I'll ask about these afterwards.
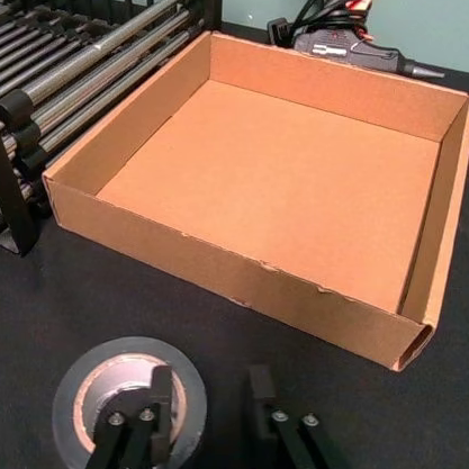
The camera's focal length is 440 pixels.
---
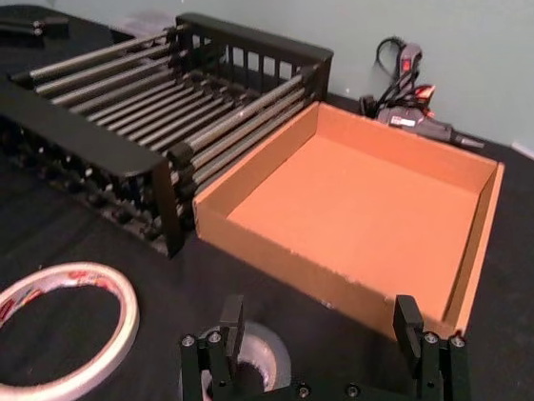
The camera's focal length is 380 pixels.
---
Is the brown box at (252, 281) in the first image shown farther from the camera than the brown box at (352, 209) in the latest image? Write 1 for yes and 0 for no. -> 0
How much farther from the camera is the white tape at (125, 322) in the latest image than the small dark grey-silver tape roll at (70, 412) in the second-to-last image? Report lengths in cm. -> 4.9 centimetres
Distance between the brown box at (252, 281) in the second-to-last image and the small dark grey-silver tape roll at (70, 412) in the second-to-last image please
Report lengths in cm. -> 9.8 centimetres
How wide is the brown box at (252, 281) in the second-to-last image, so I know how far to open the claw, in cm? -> 20.3 centimetres
